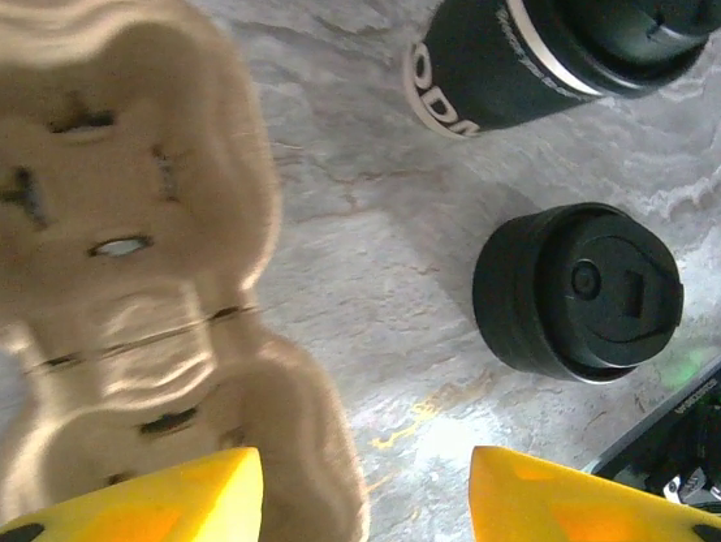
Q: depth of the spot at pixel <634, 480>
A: About 308 mm.
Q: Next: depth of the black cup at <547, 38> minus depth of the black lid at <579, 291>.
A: Around -62 mm, I think.
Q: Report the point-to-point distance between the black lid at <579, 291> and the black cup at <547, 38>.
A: Somewhere around 112 mm.
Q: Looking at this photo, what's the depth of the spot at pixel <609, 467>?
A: Maybe 305 mm.
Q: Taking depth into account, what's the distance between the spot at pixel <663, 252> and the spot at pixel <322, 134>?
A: Best guess: 175 mm.
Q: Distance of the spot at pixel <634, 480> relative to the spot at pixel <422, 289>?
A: approx 186 mm
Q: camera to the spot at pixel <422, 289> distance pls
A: I'd say 263 mm.
